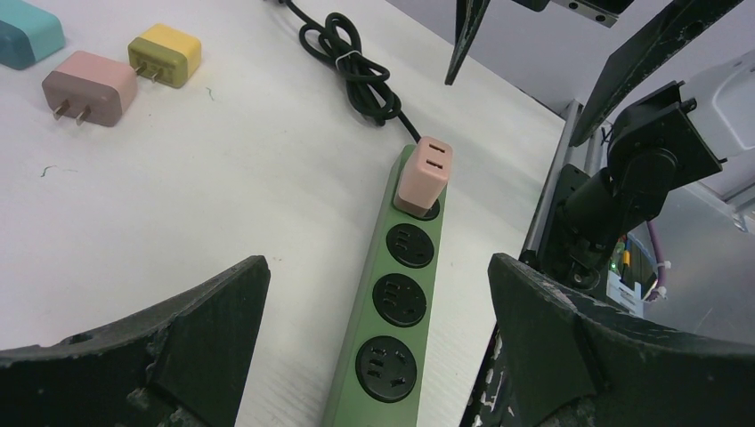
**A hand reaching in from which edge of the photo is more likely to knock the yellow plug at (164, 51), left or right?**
left

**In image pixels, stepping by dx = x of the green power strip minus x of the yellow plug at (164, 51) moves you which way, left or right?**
right

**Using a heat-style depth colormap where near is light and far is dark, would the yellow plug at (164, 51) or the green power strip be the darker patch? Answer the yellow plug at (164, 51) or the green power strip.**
the yellow plug

